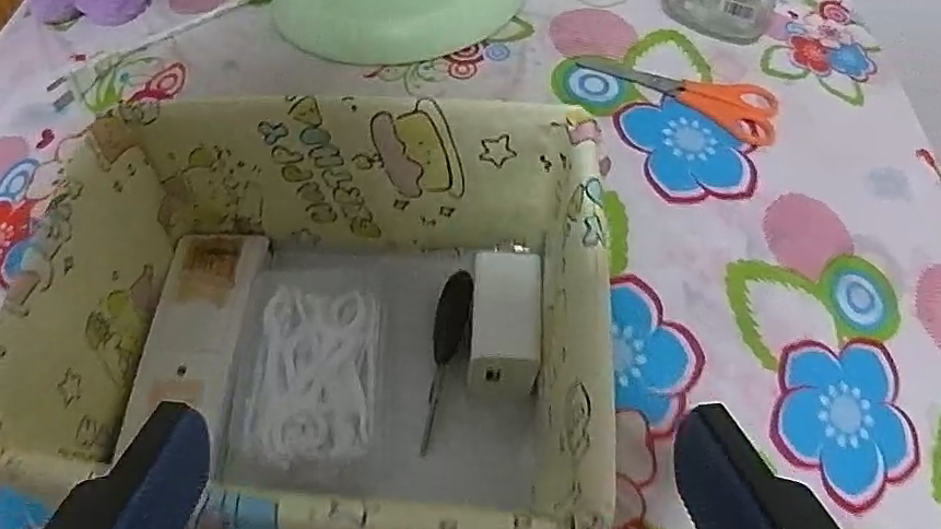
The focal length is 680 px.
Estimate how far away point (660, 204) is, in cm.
33.1
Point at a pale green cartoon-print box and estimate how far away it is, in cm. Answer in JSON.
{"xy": [404, 176], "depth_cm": 26.4}
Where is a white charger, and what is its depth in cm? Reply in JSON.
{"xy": [508, 279], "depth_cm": 25.7}
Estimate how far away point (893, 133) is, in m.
0.358
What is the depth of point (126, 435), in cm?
24.1
